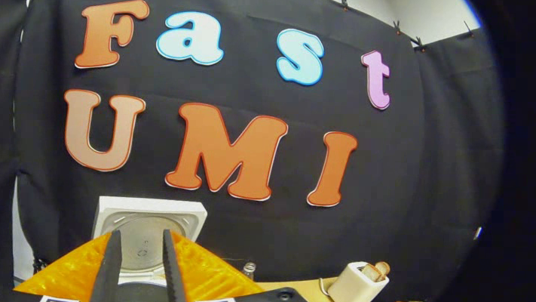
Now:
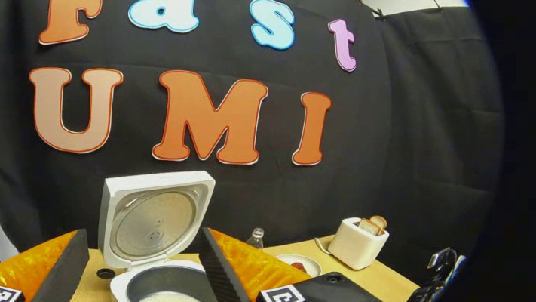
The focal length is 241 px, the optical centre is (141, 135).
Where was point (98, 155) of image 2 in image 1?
[117, 174]
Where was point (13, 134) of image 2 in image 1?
[46, 145]
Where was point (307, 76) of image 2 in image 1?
[332, 114]
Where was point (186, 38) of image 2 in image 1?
[210, 71]
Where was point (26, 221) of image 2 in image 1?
[46, 224]
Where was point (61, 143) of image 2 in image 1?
[85, 159]
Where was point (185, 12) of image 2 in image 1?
[210, 44]
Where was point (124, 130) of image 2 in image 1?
[142, 155]
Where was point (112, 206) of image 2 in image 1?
[100, 221]
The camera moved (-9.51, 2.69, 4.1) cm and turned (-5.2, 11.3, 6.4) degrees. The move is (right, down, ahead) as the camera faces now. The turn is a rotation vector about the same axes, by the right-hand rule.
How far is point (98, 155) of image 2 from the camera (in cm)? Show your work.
Same point in image 1: (117, 174)
Lens distortion: too large to triangulate
Estimated depth ~ 78.1 cm
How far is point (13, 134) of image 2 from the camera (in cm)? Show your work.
Same point in image 1: (46, 145)
Lens distortion: too large to triangulate
Estimated depth ~ 81.6 cm
